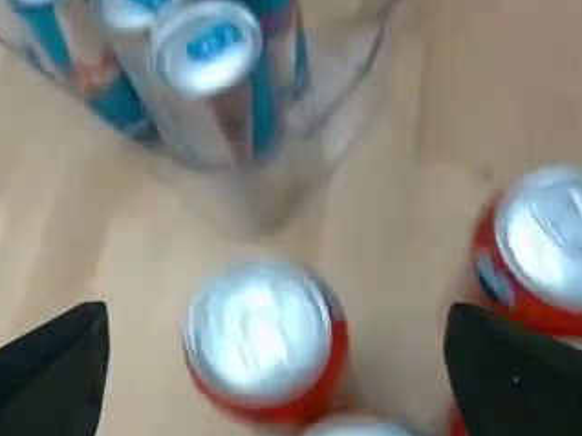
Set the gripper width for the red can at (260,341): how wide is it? 6.0 centimeters
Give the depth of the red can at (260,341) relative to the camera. 21.3 centimeters
